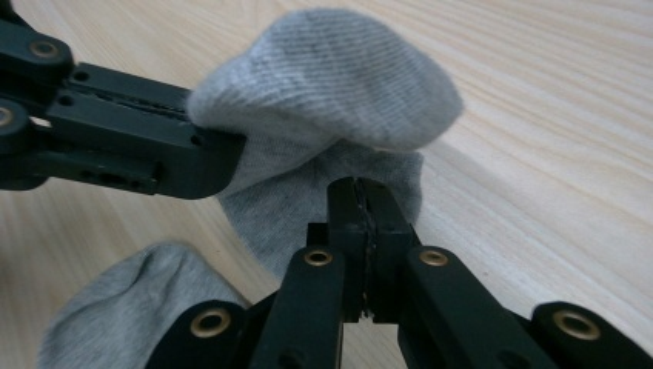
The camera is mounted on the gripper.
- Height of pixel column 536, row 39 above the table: 0.0 in
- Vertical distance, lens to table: 5.0 in
